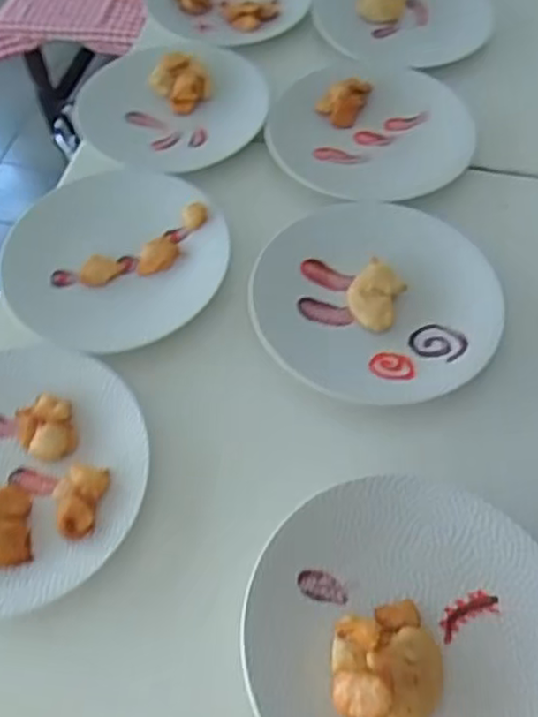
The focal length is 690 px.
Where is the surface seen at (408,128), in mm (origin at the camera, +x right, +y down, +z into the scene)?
(142, -234, 694)

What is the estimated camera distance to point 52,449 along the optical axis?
1.658 ft

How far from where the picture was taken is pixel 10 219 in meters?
1.625

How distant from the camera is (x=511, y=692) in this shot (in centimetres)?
43.6

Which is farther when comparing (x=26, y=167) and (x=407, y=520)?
(x=26, y=167)

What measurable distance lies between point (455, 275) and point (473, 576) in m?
0.245

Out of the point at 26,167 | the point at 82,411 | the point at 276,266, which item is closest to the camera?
the point at 82,411

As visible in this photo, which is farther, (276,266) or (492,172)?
(492,172)

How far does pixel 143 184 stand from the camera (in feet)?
2.116

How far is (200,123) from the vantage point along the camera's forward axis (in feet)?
2.280

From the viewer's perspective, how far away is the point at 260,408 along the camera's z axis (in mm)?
520

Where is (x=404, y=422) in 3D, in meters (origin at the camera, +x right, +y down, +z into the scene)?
(0.098, 0.046, 0.520)

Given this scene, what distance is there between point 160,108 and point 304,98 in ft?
0.502

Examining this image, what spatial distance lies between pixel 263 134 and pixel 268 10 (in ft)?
0.679

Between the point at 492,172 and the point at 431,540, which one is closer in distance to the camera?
the point at 431,540

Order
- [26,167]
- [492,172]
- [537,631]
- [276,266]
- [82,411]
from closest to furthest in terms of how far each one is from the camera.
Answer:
[537,631], [82,411], [276,266], [492,172], [26,167]

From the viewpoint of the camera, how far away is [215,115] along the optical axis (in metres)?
0.701

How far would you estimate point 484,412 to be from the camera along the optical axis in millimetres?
524

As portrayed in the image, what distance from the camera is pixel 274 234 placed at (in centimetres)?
60.5

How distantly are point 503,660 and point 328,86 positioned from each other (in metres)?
0.534

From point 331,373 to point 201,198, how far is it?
0.698 feet

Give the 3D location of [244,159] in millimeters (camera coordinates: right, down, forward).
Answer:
(-24, -196, 665)

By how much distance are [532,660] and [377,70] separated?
1.851ft
